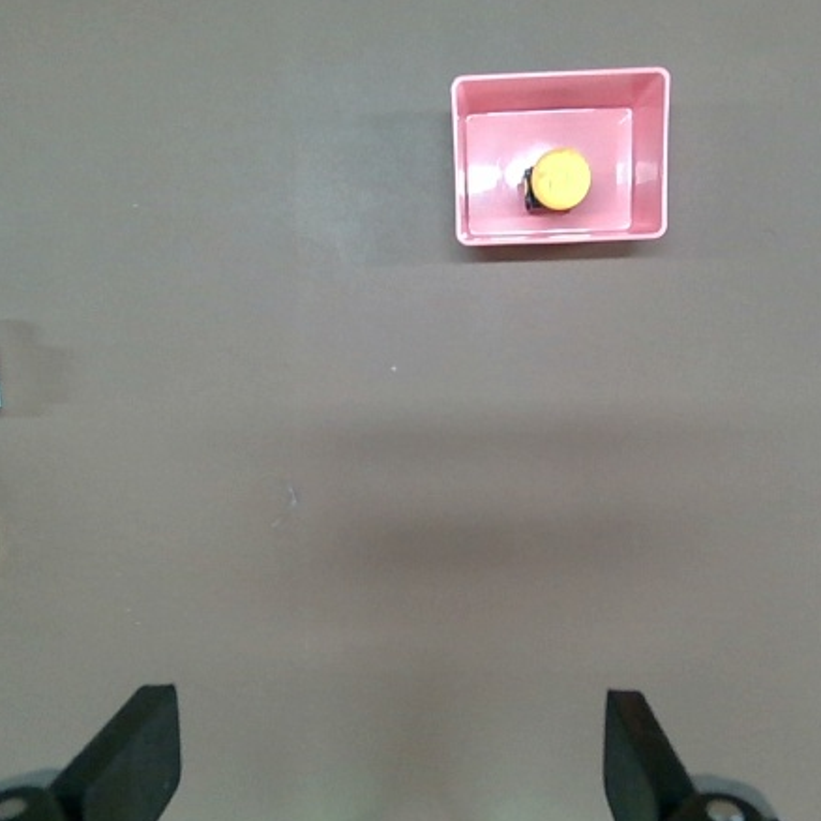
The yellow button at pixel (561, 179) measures 1.6 inches across.
